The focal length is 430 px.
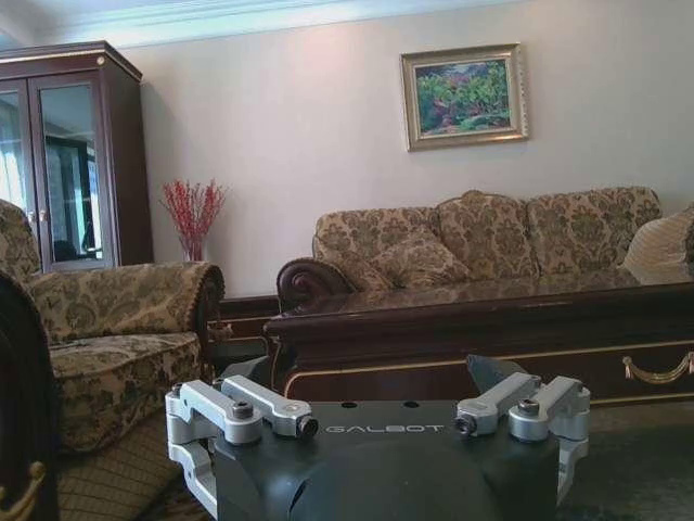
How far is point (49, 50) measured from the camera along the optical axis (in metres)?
2.478

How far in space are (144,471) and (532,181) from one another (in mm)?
2691

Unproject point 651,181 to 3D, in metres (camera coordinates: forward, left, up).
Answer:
(2.773, -1.990, 0.554)

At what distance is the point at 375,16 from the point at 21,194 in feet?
8.322

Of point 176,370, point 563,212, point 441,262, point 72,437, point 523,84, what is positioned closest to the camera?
point 72,437

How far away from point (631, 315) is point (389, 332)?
0.418 metres

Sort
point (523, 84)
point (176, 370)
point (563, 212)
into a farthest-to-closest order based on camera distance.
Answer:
point (523, 84) > point (563, 212) > point (176, 370)

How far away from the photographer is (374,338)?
29.52 inches

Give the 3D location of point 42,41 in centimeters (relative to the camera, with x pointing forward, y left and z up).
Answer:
(295.4, 212.1, 156.3)

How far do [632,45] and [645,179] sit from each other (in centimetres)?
89.6

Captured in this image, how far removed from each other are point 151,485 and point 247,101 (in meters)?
2.490

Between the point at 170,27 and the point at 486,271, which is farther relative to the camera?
the point at 170,27

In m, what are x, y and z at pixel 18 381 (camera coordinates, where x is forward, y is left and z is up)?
(0.676, 0.524, -0.183)

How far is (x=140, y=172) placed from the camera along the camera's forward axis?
2822 mm

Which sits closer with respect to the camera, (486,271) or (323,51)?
(486,271)

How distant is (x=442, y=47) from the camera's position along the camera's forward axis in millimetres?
2852

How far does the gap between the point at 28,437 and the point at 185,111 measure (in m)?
2.667

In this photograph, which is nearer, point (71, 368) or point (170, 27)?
point (71, 368)

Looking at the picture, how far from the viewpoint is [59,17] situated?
2.903 meters

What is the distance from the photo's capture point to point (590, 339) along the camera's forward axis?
74.0 centimetres

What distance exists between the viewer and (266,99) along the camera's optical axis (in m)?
2.896

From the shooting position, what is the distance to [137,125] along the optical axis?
282.9 cm

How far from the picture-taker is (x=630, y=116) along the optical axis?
109.83 inches
